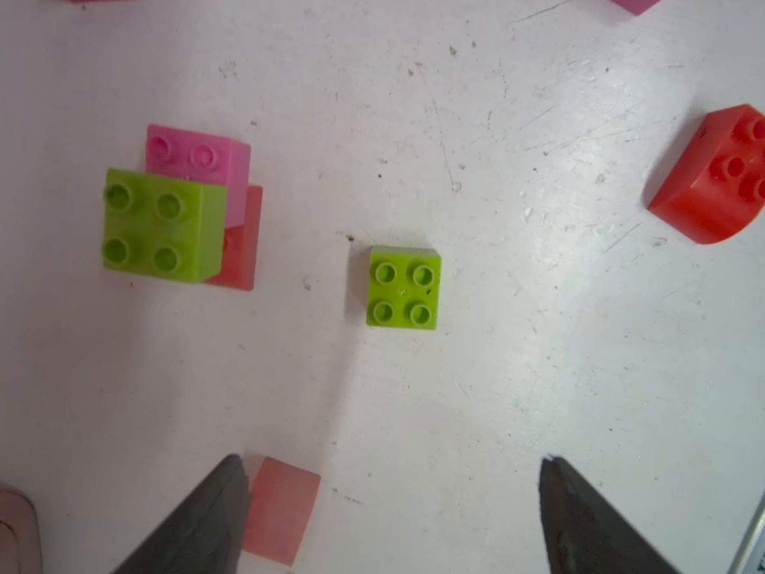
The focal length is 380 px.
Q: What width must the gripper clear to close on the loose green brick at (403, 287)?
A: 1.2 inches
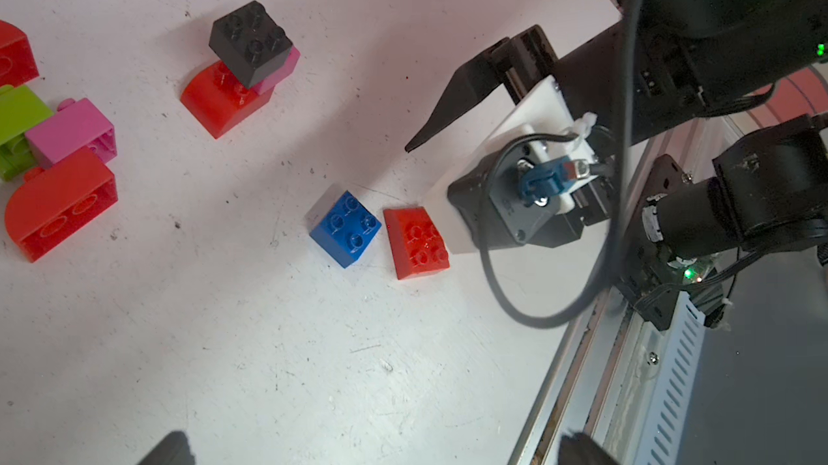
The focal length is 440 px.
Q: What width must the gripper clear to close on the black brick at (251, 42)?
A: 1.4 inches
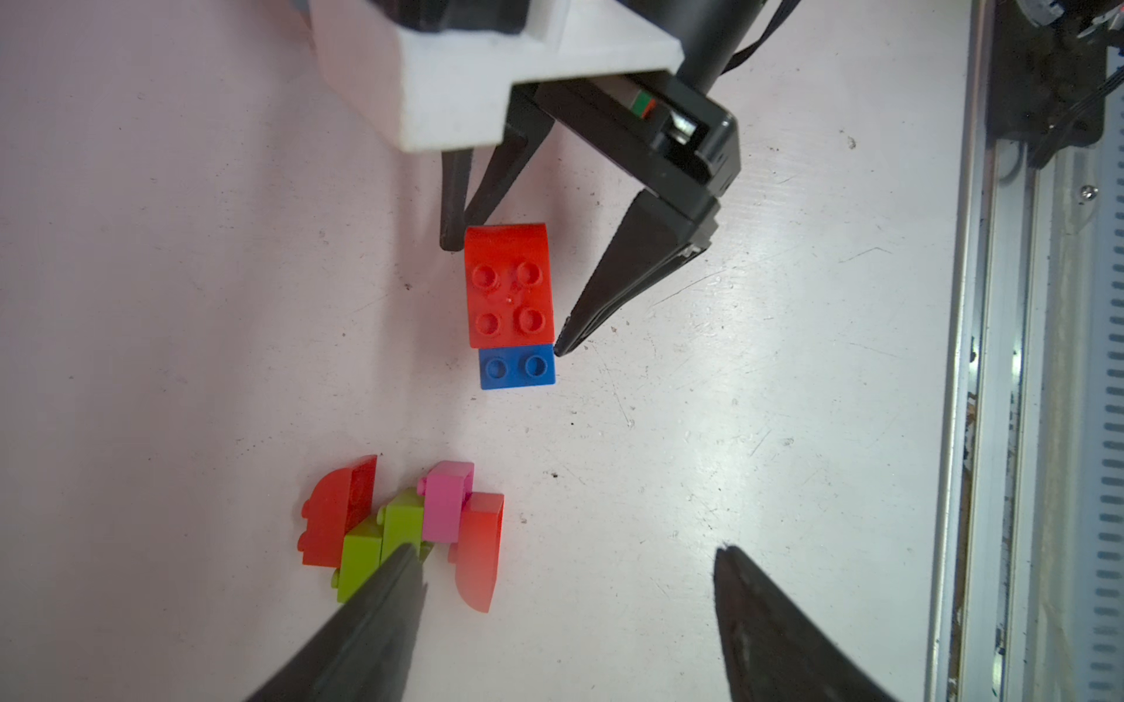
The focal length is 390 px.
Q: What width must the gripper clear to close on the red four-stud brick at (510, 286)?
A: 1.4 inches
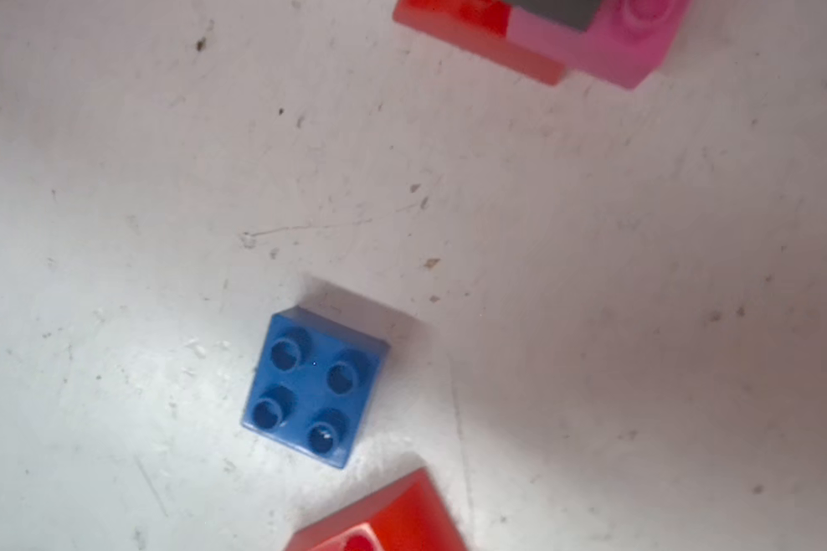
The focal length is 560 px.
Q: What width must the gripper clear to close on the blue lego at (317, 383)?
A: 1.3 inches
